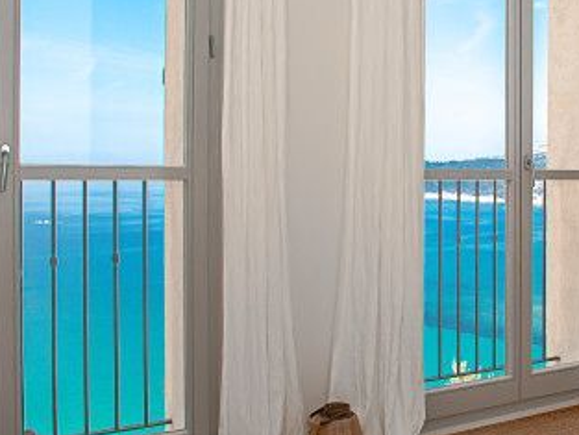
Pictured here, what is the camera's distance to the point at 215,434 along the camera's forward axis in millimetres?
3286

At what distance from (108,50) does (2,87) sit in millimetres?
415

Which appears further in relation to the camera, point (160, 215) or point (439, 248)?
point (439, 248)

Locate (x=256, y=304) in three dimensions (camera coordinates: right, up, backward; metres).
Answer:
(-0.11, -0.31, -3.13)

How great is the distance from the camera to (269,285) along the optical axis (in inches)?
124

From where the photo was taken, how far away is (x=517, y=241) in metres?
3.87

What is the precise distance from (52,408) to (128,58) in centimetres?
131

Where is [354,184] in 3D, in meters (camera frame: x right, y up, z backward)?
(0.26, 0.13, -3.31)

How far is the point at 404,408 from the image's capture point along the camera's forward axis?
10.9 feet

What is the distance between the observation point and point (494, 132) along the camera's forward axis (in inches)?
152

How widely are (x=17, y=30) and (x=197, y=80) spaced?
23.6 inches

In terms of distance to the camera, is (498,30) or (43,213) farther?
(498,30)

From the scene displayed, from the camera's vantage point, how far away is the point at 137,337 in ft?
11.4

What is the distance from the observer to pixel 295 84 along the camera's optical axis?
331 centimetres

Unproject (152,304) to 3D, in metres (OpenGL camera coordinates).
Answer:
(-0.51, -0.33, -3.49)

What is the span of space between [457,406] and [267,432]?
997mm

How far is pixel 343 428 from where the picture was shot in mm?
3124

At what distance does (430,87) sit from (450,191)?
19.4 inches

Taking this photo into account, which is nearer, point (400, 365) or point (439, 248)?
point (400, 365)

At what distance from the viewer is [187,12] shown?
3.20 meters

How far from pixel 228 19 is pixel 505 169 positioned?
1543mm
